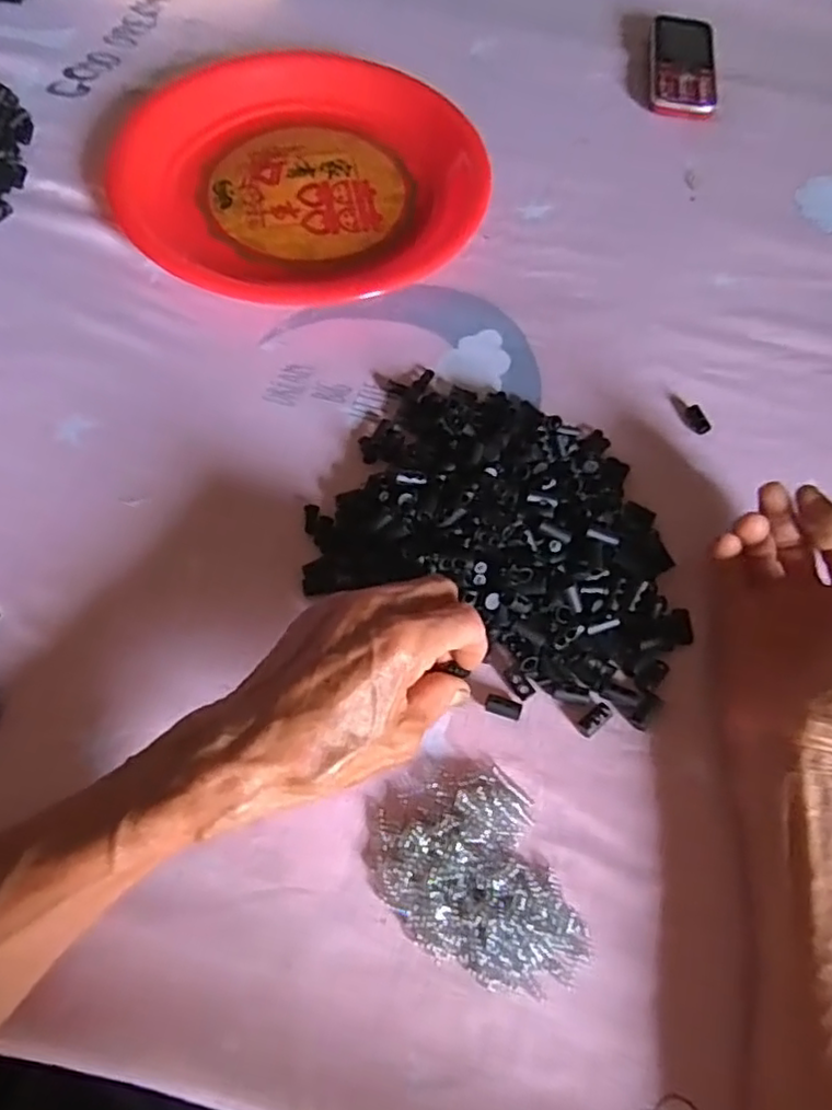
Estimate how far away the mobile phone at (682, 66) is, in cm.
58.4
